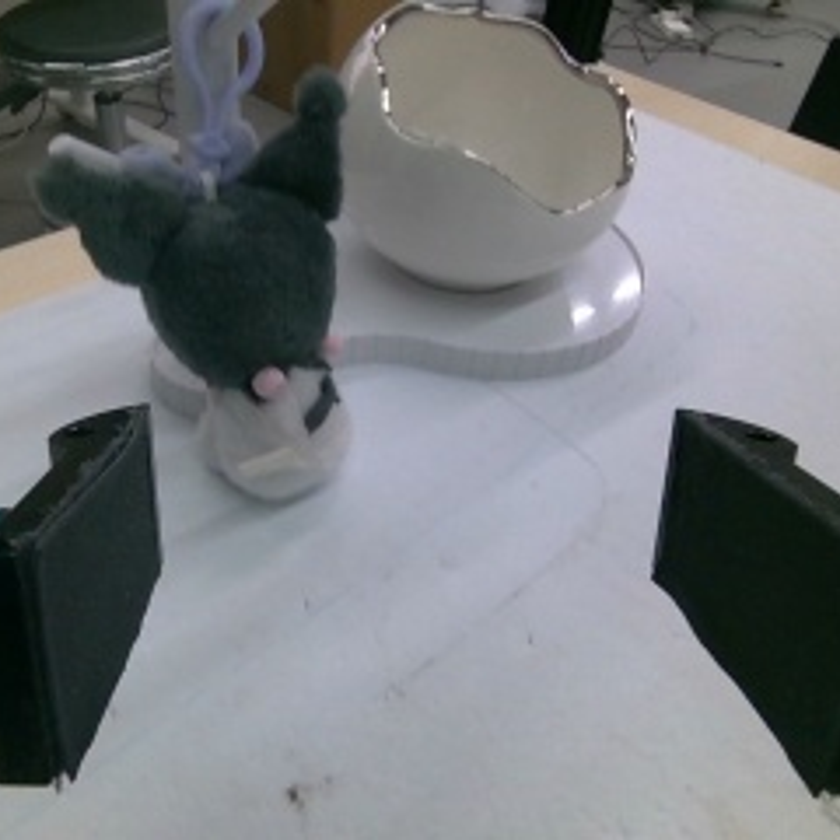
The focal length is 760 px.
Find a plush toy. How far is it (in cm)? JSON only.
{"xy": [208, 239], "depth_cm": 21.6}
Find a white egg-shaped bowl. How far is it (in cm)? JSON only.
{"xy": [488, 131], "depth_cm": 37.4}
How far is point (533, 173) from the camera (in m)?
0.37
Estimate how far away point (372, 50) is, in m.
0.30
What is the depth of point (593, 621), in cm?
24.3
